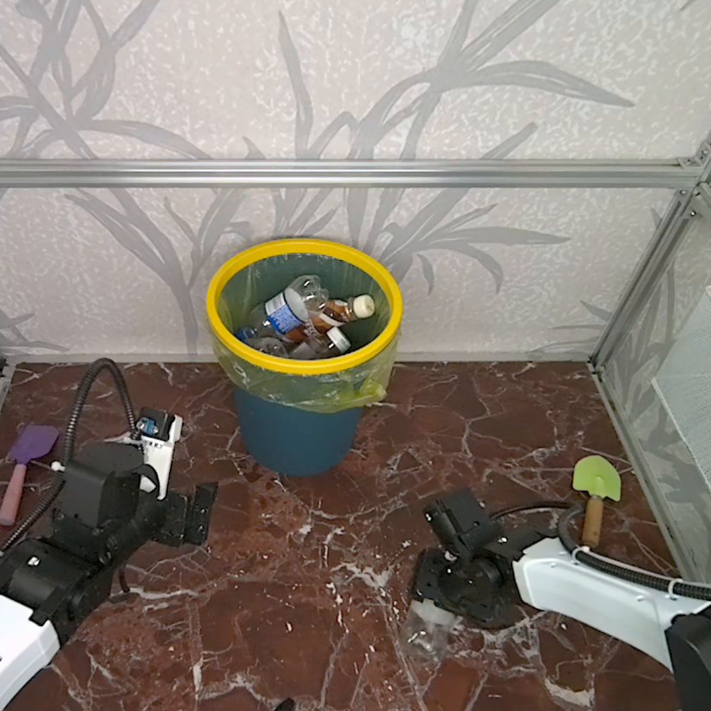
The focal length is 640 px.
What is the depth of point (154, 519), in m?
0.663
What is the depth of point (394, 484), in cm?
106.4
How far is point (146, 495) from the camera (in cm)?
66.9
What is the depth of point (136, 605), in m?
0.923
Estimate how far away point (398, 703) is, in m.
0.838
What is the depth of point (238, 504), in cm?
103.5
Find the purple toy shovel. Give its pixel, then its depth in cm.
(29, 441), 109.3 cm
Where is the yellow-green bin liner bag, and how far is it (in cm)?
(311, 345), 99.2 cm
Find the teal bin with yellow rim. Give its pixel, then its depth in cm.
(303, 351), 99.8 cm
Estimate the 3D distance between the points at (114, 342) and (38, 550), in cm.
76.6
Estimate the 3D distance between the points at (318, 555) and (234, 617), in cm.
15.9
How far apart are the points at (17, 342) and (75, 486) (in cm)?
79.7
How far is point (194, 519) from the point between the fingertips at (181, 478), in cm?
9.6
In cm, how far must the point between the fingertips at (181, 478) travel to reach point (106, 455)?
20.7
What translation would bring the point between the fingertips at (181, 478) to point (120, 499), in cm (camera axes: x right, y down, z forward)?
-2.6, -0.1, -20.6
